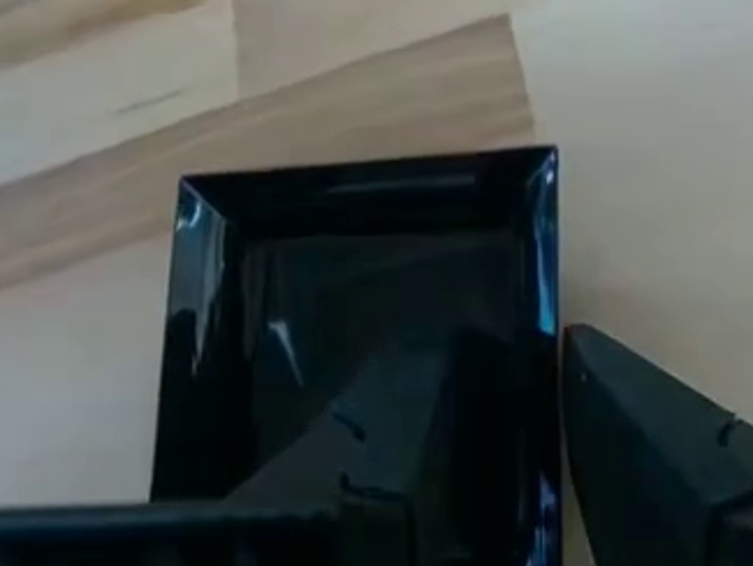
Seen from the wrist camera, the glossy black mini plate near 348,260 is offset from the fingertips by 25 millimeters to the left.
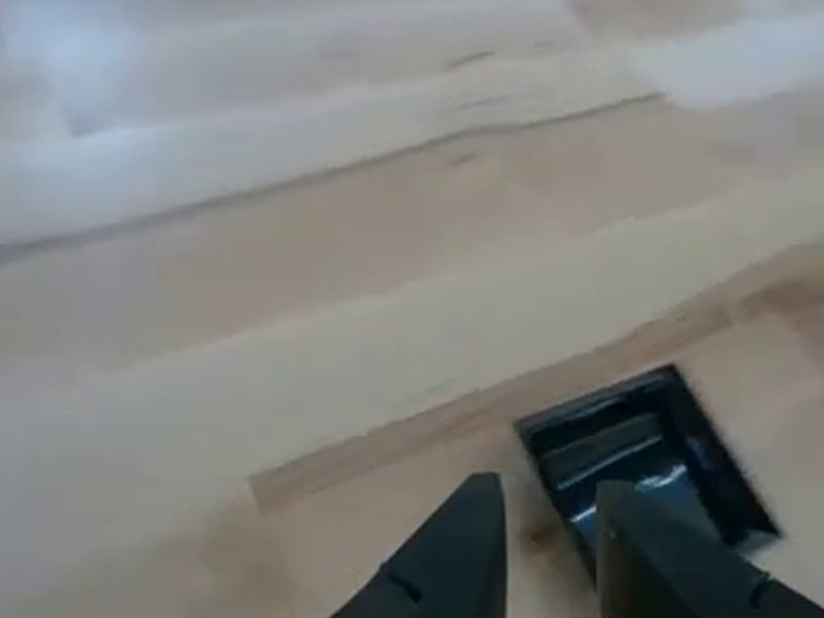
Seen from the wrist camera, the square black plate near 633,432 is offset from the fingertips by 33 millimeters to the right.
